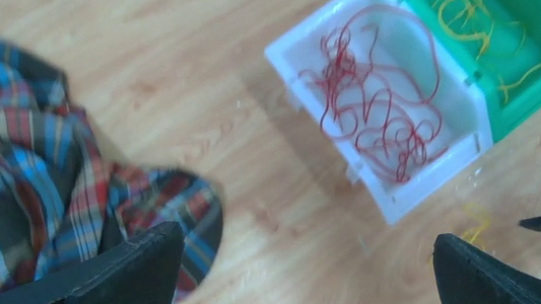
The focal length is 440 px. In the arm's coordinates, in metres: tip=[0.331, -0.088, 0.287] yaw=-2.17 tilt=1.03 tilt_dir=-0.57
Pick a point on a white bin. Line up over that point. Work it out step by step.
White bin: at (295, 55)
Spot straight below the gripper: (322, 246)
Error right in the image ≈ -0.023 m
Error up in the image ≈ 0.160 m
Image right, in the arm's axes = (cos(yaw), sin(yaw)) = (cos(-2.17), sin(-2.17)) = (-0.564, -0.826)
Image up, in the arm's axes = (-sin(yaw), cos(yaw)) = (0.826, -0.564)
Move = error right · image right + error up · image up = -0.023 · (-0.564, -0.826) + 0.160 · (0.826, -0.564) = (0.145, -0.071) m
Target = tip + move = (0.331, -0.088) + (0.145, -0.071) = (0.476, -0.159) m
Distance to move = √(0.145² + (-0.071)²) = 0.161 m
Lined up before the move (within 0.02 m)? 0.161 ≥ 0.02, so no
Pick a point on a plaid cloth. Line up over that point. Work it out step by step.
Plaid cloth: at (3, 202)
Spot straight below the gripper: (322, 246)
Error right in the image ≈ -0.257 m
Error up in the image ≈ 0.029 m
Image right, in the arm's axes = (cos(yaw), sin(yaw)) = (cos(-2.17), sin(-2.17)) = (-0.564, -0.826)
Image up, in the arm's axes = (-sin(yaw), cos(yaw)) = (0.826, -0.564)
Move = error right · image right + error up · image up = -0.257 · (-0.564, -0.826) + 0.029 · (0.826, -0.564) = (0.169, 0.196) m
Target = tip + move = (0.331, -0.088) + (0.169, 0.196) = (0.500, 0.108) m
Distance to move = √(0.169² + 0.196²) = 0.259 m
Lined up before the move (within 0.02 m)? 0.259 ≥ 0.02, so no
